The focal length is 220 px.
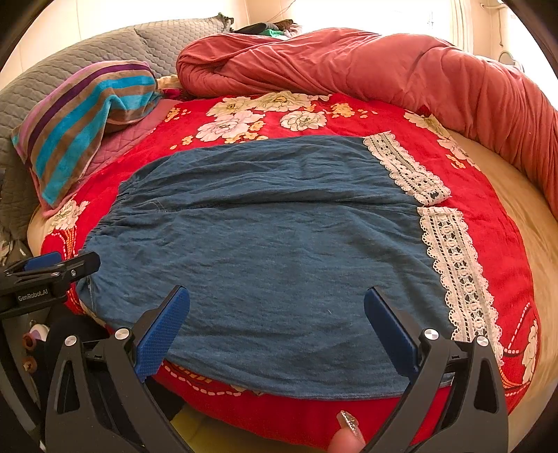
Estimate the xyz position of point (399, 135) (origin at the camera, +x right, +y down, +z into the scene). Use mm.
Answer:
(255, -197, 365)

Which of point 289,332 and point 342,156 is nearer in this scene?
point 289,332

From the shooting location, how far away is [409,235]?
19.9 centimetres

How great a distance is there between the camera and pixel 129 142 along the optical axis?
538mm

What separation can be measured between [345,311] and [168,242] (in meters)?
0.193

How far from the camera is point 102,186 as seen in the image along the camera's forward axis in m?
0.372

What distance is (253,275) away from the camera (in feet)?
0.607

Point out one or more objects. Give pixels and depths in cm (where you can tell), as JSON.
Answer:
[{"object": "rolled rust-red duvet", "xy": [349, 66], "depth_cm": 45.3}, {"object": "pants", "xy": [265, 251], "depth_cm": 20.2}, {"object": "grey quilted pillow", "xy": [70, 63]}]

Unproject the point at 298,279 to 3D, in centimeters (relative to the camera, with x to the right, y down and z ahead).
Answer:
(1.8, 4.2, 17.6)

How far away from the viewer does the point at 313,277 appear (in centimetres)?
17.7

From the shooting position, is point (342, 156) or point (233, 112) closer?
point (342, 156)

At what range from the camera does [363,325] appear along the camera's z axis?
0.144 meters

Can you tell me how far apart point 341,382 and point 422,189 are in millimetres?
253

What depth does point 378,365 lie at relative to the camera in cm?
12.2

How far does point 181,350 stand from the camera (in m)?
0.143

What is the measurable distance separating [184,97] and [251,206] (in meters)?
0.785

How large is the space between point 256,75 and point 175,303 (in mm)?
729

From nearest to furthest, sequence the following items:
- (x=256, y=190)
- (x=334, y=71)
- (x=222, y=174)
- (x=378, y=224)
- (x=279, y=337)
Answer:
(x=279, y=337), (x=378, y=224), (x=256, y=190), (x=222, y=174), (x=334, y=71)
